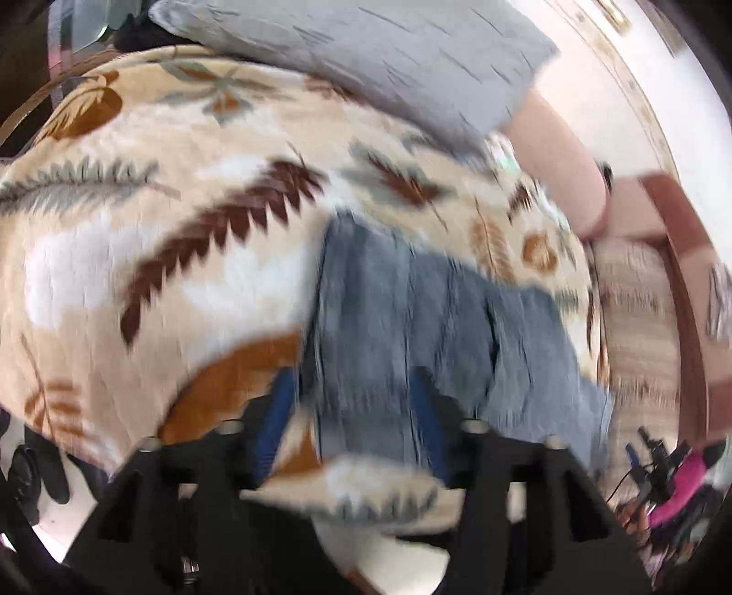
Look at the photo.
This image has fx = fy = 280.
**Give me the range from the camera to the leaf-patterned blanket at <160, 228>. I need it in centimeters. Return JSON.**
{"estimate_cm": 16.7}

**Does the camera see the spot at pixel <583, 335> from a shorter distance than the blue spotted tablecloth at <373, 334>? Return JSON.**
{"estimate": null}

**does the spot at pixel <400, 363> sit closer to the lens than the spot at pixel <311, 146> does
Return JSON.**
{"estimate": true}

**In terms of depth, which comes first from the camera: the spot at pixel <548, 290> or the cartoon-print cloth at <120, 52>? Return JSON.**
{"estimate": null}

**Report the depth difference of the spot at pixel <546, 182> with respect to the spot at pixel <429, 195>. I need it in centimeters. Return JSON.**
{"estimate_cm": 23.1}

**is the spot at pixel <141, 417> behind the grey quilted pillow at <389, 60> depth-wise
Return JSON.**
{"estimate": false}

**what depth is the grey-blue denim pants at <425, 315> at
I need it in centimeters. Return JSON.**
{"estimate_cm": 22.4}

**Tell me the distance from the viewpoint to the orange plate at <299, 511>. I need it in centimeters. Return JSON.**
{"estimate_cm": null}

